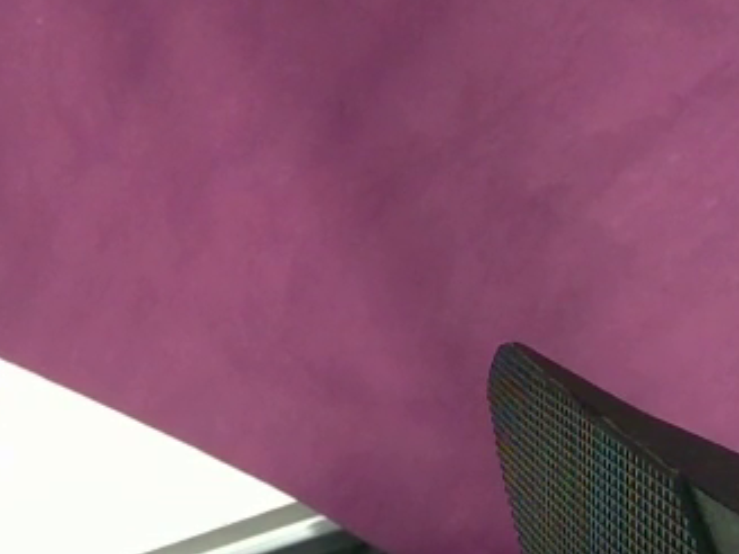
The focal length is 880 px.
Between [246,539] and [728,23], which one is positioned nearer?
[728,23]

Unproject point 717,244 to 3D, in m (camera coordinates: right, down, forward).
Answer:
(0.123, -0.012, 0.334)

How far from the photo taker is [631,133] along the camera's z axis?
31.0cm

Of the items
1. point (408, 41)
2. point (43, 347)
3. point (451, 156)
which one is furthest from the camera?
point (43, 347)

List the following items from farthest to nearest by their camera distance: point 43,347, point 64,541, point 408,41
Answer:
point 64,541
point 43,347
point 408,41

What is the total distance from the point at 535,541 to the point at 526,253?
8.05 inches

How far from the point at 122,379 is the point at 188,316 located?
4.0 cm

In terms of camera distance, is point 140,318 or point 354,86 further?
point 140,318

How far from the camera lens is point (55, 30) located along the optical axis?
273mm

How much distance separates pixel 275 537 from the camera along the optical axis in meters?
0.388

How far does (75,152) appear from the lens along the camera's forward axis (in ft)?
0.965

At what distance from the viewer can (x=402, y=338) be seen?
34.3 cm

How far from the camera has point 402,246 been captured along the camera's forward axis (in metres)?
0.323

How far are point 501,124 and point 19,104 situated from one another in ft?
0.538

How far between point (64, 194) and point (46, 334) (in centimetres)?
6.0

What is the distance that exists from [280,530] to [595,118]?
8.49 inches

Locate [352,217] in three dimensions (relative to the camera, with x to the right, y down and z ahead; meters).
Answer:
(-0.007, -0.021, 0.316)

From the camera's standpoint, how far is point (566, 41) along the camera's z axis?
29.2cm

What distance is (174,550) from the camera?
1.274 ft

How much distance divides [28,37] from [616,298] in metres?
0.230

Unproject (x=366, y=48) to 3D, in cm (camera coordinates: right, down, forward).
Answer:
(-0.1, -7.5, 28.7)

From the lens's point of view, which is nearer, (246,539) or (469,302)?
(469,302)

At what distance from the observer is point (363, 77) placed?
11.47 inches
